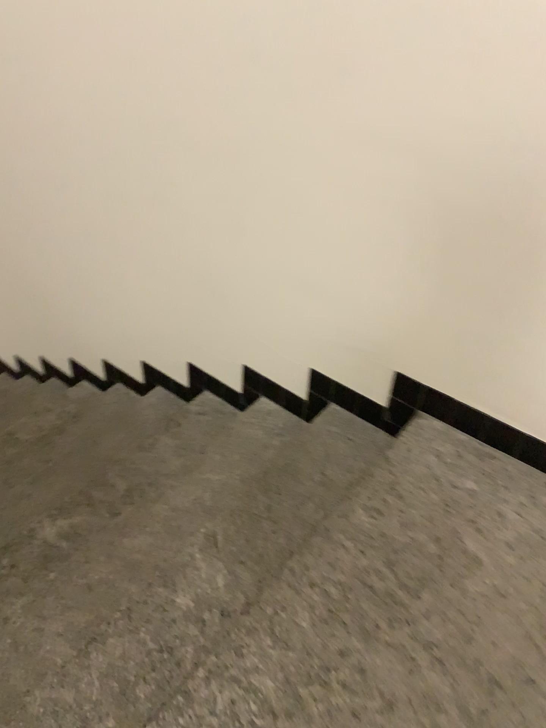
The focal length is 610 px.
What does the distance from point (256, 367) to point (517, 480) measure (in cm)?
98

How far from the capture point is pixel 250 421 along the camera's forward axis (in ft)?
7.34

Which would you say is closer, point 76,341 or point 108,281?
point 108,281

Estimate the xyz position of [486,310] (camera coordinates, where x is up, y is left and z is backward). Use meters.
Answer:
(0.12, -0.54, -1.54)

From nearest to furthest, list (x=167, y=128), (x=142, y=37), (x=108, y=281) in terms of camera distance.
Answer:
(x=142, y=37)
(x=167, y=128)
(x=108, y=281)

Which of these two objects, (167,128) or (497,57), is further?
(167,128)

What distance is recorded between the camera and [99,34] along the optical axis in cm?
189

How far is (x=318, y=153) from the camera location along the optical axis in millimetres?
1612

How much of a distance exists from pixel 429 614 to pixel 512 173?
98 cm

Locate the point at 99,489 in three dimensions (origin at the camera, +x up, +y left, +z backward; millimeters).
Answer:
(-468, 607, -2135)

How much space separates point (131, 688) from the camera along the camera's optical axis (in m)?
1.33

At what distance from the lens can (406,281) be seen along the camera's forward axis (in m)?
1.65

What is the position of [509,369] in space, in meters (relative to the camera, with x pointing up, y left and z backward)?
(-0.04, -0.62, -1.58)

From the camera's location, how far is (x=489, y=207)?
1.40 meters

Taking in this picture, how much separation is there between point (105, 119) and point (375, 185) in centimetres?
104

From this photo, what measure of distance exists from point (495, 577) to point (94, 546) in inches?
44.3

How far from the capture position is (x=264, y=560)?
5.12ft

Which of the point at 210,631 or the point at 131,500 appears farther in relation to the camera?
the point at 131,500

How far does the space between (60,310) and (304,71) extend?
189cm

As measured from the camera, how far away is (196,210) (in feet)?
6.63

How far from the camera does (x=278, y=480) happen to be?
182cm

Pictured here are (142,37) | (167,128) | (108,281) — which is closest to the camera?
(142,37)

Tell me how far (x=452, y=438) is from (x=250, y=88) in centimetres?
113
